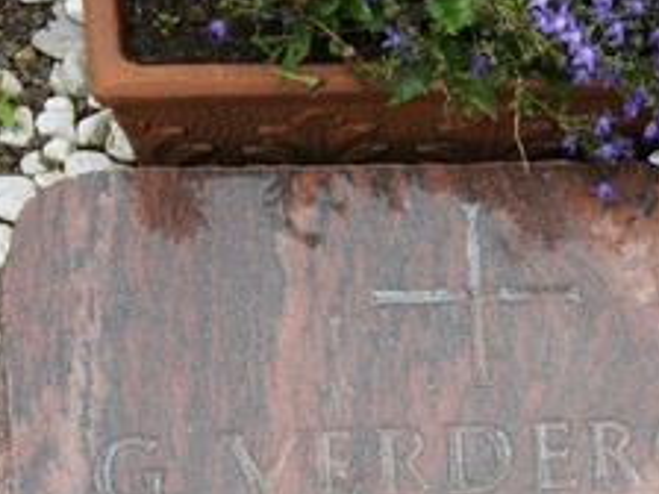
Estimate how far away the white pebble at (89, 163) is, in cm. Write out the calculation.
Opposite edges: (65, 172), (115, 162)
Actual size ≈ 3.7 cm
Size in pixels = sqrt((115 - 65)^2 + (172 - 162)^2) = 51 px
Focal length ≈ 1840 px
Depth = focal length * actual size / size in pixels = 1840 * 3.7 / 51 = 133.5 cm
